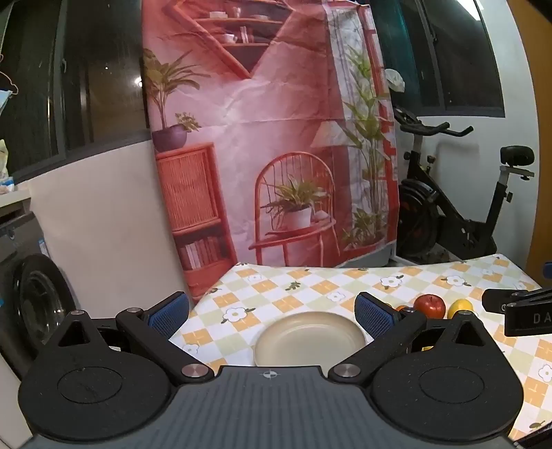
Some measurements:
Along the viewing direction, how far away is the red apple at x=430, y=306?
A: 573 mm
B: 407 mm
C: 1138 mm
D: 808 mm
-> B
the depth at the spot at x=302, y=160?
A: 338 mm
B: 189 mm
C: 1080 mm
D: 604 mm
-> C
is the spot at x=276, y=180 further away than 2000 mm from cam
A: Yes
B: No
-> B
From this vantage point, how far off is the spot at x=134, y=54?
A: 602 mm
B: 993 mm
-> B
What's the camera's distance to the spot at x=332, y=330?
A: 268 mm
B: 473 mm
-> B
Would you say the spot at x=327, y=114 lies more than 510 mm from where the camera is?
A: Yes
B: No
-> A
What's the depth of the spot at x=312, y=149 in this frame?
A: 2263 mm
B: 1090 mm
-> B
